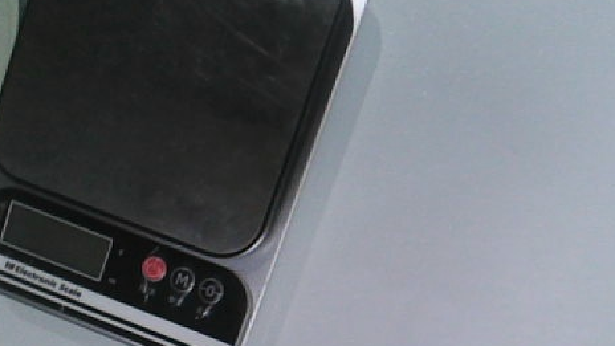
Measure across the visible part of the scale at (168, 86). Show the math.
Physical span ≈ 14.2 cm
Opposite edges: (8, 71), (302, 173)
Apparent span = √((302 − 8)² + (173 − 71)²) = 311 px
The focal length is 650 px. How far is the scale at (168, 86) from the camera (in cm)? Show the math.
Depth = focal length × physical span / apparent span = 650 × 14.2 / 311 = 29.7 cm
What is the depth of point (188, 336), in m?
0.309
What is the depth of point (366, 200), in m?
0.321
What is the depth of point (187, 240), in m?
0.294
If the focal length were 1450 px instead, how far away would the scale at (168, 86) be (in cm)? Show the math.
Depth = focal length × physical span / apparent span = 1450 × 14.2 / 311 = 66.2 cm
